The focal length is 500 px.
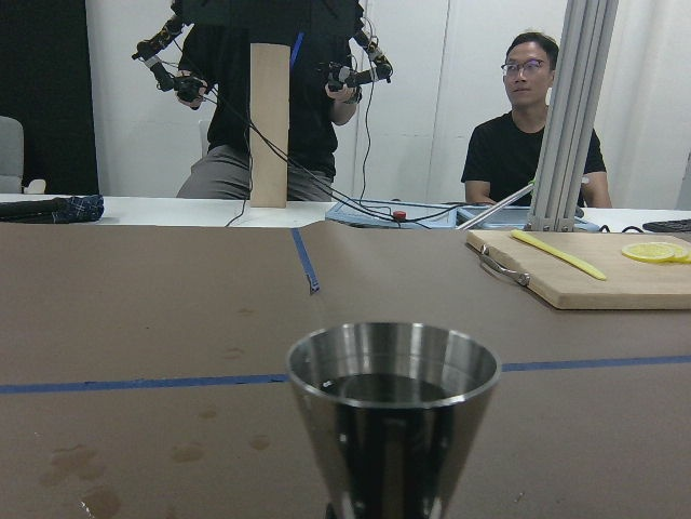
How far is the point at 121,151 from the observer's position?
238.5 centimetres

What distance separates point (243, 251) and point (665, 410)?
448mm

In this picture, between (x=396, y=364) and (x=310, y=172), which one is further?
(x=310, y=172)

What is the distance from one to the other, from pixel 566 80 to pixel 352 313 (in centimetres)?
49.0

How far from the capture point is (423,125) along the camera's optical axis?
266.2 centimetres

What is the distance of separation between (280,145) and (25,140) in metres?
1.501

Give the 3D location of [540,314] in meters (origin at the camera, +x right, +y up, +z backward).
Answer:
(0.185, -0.049, -0.480)

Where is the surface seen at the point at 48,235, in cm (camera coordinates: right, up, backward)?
(-36.9, 3.4, -62.0)

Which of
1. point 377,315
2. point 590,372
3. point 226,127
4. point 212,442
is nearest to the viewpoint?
point 212,442

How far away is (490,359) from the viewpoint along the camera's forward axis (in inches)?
4.74

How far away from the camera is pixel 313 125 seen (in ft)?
5.440

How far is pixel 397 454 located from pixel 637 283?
519 millimetres

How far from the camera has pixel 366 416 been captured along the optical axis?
0.094 m

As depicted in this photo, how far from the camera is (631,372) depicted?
1.250 ft

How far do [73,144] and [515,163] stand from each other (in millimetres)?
1860

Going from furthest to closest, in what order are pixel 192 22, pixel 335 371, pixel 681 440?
pixel 192 22, pixel 681 440, pixel 335 371

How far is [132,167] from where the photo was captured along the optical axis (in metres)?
2.418

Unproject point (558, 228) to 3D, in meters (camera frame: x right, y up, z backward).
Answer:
(0.325, 0.051, -0.767)

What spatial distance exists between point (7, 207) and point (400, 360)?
101.9 cm

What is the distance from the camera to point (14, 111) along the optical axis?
2.100m

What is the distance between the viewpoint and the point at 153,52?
131.0 centimetres

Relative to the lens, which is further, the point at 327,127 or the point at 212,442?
the point at 327,127
